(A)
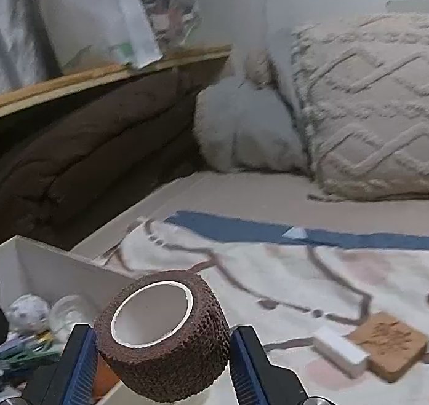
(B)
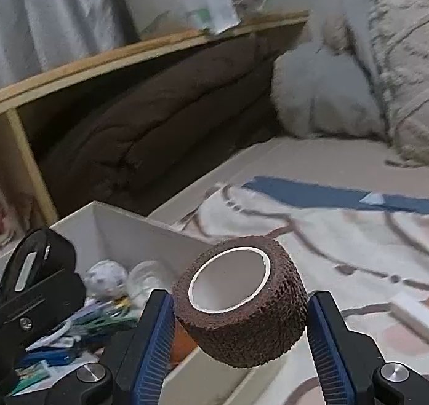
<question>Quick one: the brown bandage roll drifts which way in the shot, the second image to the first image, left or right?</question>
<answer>Left</answer>
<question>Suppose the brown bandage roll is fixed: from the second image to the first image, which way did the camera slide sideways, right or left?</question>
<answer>Right</answer>
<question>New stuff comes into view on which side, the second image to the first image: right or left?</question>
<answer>Right</answer>
